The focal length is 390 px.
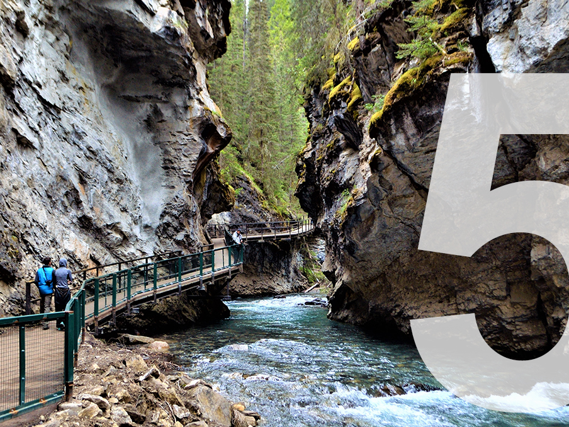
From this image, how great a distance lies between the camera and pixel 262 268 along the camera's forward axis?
30.8 m

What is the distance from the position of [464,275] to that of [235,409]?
781 cm

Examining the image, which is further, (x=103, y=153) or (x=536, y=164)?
(x=103, y=153)

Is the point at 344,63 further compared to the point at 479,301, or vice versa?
the point at 344,63

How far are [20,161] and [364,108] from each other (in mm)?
10703

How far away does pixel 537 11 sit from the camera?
7.55m

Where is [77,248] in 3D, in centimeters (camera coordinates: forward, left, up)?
(1264, 662, -111)

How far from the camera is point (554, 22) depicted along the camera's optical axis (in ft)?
23.5

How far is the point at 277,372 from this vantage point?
941 centimetres

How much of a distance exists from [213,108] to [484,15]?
13251 mm

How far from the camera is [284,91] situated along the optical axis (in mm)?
40442

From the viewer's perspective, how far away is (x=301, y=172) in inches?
940

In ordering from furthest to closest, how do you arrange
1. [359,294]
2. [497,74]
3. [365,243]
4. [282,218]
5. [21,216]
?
[282,218] → [359,294] → [365,243] → [21,216] → [497,74]

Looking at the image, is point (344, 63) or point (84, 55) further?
point (344, 63)

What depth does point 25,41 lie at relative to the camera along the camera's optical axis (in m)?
12.1

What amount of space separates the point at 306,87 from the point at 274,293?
51.1 ft

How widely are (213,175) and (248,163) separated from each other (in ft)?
49.4

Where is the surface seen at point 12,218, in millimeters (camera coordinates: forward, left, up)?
(10008, 6855, -132)

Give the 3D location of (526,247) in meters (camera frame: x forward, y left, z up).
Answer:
(9.74, -6.16, -0.85)

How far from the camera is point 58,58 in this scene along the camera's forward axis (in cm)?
1365

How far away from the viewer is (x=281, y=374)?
9256mm

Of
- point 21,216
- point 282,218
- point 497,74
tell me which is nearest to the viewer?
point 497,74

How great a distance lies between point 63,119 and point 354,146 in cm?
1108
